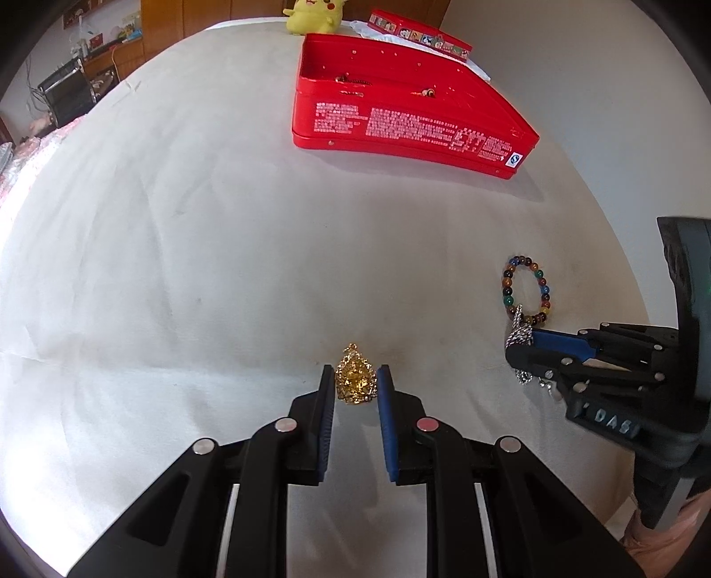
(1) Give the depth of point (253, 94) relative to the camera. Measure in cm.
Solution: It's roughly 23.8 cm from the lens.
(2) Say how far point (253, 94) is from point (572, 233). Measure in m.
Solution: They're about 0.427 m apart.
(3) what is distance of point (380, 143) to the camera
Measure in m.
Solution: The depth is 0.211 m.
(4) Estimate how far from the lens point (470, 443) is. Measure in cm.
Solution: Maybe 7.4 cm.
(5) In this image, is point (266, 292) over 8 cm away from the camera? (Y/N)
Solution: Y
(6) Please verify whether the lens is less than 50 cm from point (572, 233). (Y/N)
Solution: Y
